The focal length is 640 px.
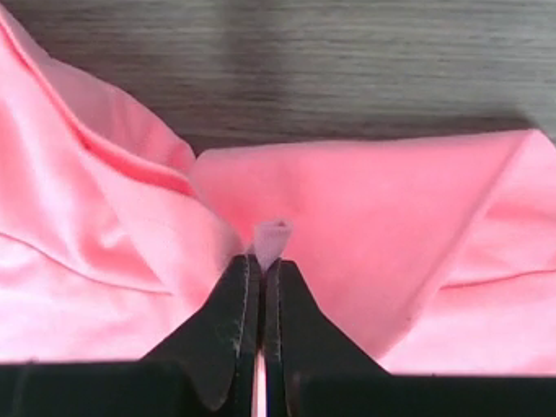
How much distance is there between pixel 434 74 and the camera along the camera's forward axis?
182 millimetres

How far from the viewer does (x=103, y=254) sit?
204 mm

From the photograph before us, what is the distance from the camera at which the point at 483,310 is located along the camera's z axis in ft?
0.66

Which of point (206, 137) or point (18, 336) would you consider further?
point (18, 336)

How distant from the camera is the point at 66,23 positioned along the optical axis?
186mm

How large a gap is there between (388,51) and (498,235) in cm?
6.3

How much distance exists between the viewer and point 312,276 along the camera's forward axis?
7.64 inches

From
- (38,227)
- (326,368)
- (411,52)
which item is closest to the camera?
(326,368)

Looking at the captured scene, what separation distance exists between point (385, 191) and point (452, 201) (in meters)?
0.02

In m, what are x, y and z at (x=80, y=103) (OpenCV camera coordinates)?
(-0.055, -0.030, 0.179)

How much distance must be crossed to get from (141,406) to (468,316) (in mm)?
181

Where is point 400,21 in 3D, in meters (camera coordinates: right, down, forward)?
(0.034, -0.052, 0.178)

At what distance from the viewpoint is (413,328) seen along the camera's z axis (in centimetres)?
20.3

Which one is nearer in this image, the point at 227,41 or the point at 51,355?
the point at 227,41

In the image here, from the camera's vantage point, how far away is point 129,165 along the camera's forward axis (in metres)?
0.18

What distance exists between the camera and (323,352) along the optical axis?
0.09 meters

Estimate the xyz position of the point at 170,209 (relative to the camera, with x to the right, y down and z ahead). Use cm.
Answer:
(-3.0, 0.0, 17.8)

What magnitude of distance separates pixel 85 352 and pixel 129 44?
0.11 metres

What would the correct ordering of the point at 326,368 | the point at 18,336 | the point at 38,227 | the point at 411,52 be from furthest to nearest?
the point at 18,336 > the point at 38,227 > the point at 411,52 > the point at 326,368

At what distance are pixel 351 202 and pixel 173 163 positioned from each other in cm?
5.4

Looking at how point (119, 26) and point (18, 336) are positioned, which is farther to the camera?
point (18, 336)

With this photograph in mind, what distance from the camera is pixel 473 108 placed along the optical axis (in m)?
0.18
